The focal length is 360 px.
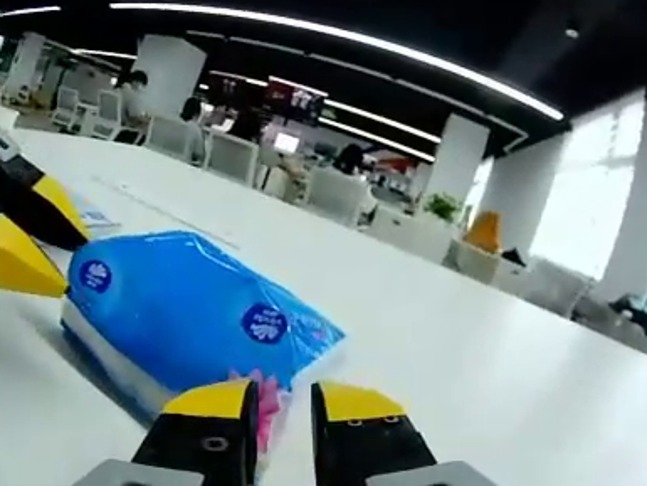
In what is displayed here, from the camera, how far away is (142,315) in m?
0.143

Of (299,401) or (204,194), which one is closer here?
(299,401)

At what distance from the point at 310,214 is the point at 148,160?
0.479m

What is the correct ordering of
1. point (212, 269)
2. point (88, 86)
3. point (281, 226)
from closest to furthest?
point (212, 269), point (281, 226), point (88, 86)

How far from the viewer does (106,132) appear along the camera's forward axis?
131.30 inches

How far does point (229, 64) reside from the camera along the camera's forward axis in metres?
4.563

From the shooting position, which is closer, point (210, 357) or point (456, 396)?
point (210, 357)

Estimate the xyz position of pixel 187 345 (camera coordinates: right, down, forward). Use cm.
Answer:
(-5.7, 4.5, 14.0)

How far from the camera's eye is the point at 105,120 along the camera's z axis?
10.927 feet

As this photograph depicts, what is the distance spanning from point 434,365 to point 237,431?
278mm

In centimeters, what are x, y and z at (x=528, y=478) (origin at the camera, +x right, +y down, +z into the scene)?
(14.5, 16.0, 17.3)

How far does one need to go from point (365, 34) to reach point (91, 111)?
348.8 cm

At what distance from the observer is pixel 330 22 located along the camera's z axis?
381.7 centimetres

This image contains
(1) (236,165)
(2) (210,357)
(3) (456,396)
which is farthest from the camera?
(1) (236,165)

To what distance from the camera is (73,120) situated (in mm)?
3548

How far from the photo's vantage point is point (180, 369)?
13.6 centimetres

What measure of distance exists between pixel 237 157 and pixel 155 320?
2928 millimetres

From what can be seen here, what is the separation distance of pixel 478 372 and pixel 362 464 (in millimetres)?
316

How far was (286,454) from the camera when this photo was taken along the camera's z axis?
15.1 cm

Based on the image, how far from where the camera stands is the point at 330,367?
0.250m

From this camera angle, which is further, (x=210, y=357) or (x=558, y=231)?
(x=558, y=231)

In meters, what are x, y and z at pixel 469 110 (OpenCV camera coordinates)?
(2.256, -1.940, 4.794)

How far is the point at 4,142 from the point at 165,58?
5.178 m
